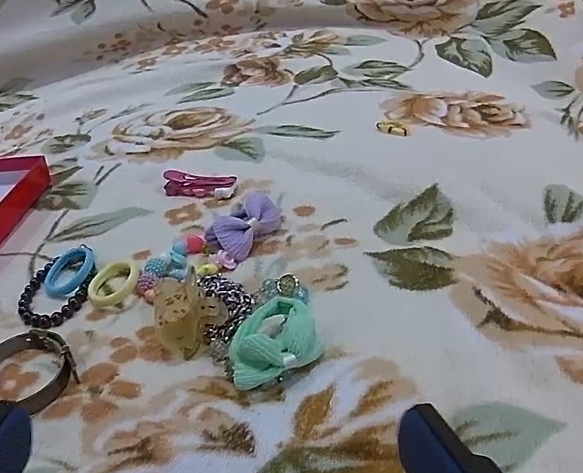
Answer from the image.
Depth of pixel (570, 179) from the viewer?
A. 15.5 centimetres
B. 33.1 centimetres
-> B
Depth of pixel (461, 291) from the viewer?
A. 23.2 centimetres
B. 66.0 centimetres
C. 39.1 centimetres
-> A
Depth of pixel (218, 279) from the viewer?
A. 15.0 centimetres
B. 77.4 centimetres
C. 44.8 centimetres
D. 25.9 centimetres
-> D
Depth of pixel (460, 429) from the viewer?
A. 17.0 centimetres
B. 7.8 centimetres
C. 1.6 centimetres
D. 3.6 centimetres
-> A
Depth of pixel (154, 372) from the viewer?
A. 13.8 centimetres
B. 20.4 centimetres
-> B
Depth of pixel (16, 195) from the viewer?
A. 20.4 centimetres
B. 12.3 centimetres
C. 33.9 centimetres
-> C
